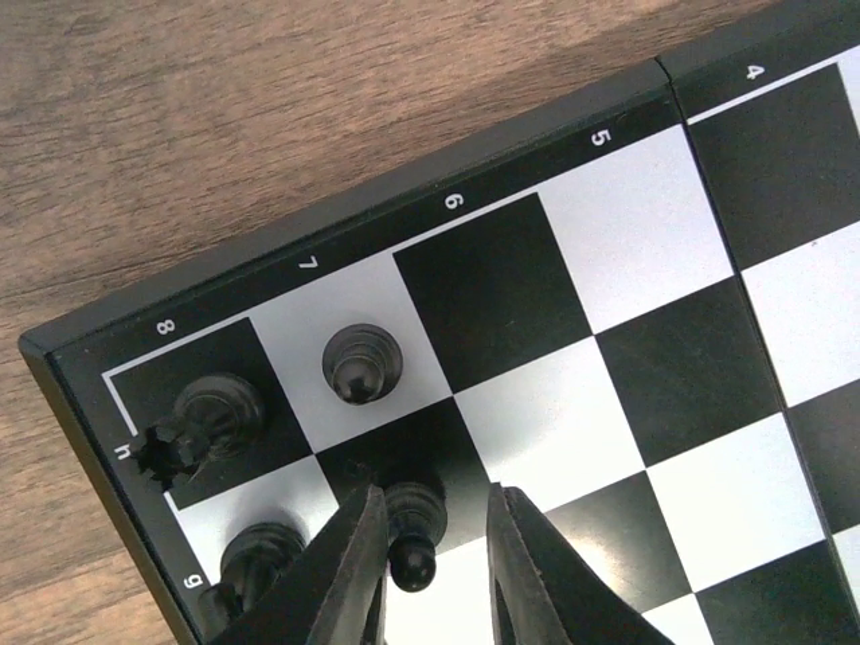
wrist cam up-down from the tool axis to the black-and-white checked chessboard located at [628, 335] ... 0.024 meters up
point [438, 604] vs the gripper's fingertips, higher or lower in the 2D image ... lower
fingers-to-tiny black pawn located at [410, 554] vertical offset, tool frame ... 0.004 meters down
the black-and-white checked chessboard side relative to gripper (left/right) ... right
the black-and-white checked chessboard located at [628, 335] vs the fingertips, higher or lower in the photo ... higher
